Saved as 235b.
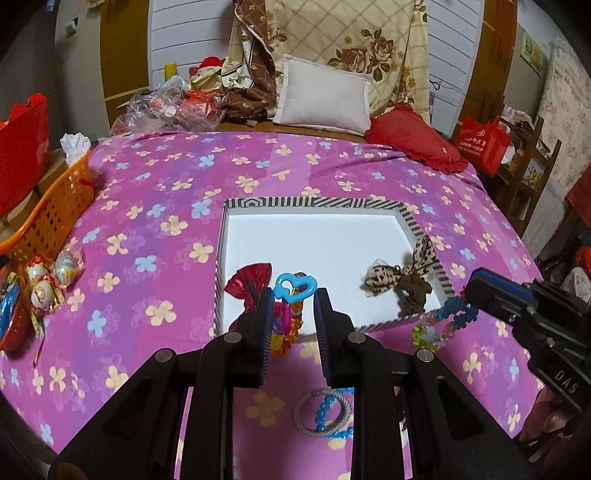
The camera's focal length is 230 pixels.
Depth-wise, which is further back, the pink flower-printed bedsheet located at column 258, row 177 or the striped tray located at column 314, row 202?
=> It's the pink flower-printed bedsheet.
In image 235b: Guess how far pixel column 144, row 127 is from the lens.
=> Roughly 606 millimetres from the viewpoint.
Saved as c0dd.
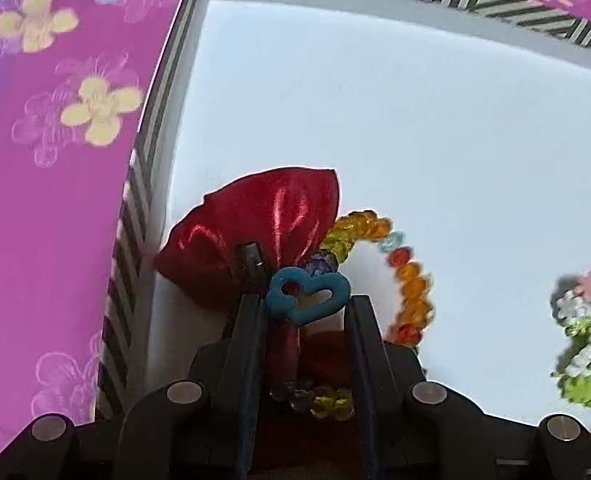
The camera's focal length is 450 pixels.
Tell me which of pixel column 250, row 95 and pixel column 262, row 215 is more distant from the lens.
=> That would be pixel column 250, row 95.
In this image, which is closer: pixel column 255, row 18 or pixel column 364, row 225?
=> Pixel column 364, row 225.
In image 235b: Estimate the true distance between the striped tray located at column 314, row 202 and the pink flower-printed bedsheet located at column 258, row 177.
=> It's about 158 millimetres.
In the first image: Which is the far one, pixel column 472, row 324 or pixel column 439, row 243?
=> Probably pixel column 439, row 243.
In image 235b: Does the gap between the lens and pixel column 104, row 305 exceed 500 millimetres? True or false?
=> False
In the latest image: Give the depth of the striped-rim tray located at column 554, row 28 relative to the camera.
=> Close to 210 millimetres.
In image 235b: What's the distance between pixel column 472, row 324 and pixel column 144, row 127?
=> That's roughly 1038 millimetres.
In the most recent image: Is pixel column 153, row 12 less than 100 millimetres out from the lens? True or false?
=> False
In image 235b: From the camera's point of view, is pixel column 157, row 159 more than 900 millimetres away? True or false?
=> False
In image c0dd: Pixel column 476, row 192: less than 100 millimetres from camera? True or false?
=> False
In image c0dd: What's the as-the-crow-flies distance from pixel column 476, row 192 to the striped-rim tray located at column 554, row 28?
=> roughly 130 millimetres
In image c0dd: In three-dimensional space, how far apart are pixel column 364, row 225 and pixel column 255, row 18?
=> 123 millimetres
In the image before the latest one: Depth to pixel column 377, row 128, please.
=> 795 millimetres, roughly.
